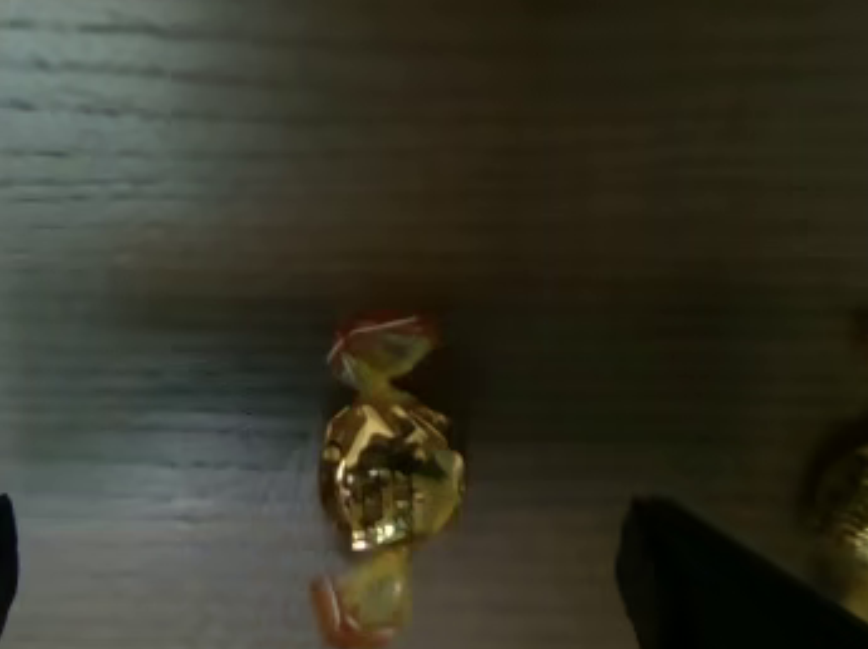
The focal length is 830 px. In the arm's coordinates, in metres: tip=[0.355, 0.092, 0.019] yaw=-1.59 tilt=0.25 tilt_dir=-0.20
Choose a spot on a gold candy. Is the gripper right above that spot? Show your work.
Gold candy: at (391, 471)
Spot straight below the gripper: (324, 407)
Error right in the picture ≈ 0.009 m
Error up in the picture ≈ -0.007 m
Picture right, in the arm's axes = (cos(yaw), sin(yaw)) = (cos(-1.59), sin(-1.59)) = (-0.019, -1.000)
Picture up, in the arm's axes = (-sin(yaw), cos(yaw)) = (1.000, -0.019)
Move = error right * picture right + error up * picture up = 0.009 * (-0.019, -1.000) + (-0.007) * (1.000, -0.019) = (-0.007, -0.009) m
Target = tip + move = (0.355, 0.092) + (-0.007, -0.009) = (0.348, 0.083) m
Length of the move = sqrt((-0.007)^2 + (-0.009)^2) = 0.011 m
Lined up (within 0.02 m)? 0.011 < 0.02, so yes
